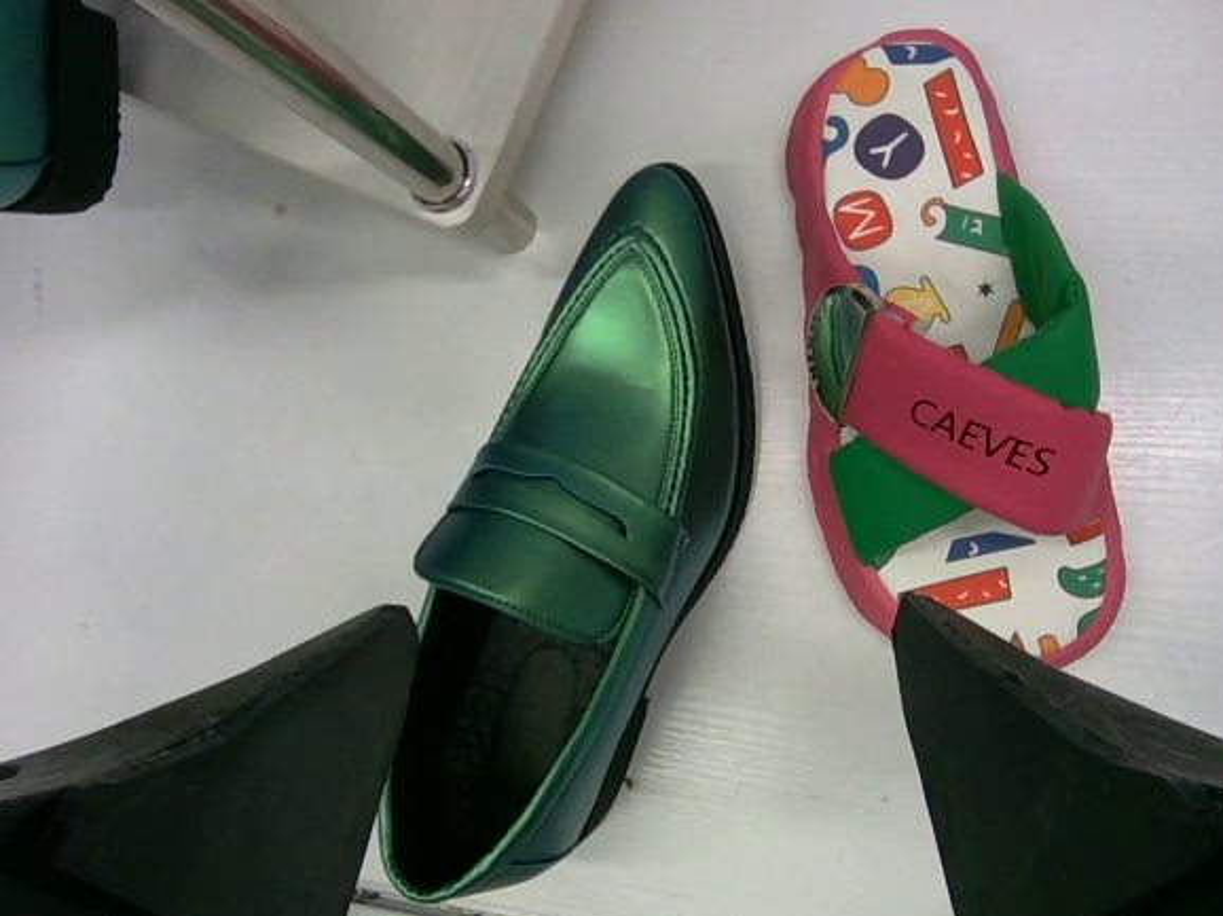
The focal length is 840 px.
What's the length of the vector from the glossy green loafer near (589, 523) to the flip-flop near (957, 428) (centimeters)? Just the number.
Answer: 13.2
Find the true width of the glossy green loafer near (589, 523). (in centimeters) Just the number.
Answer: 10.5
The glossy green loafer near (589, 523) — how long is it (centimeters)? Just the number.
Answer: 27.3
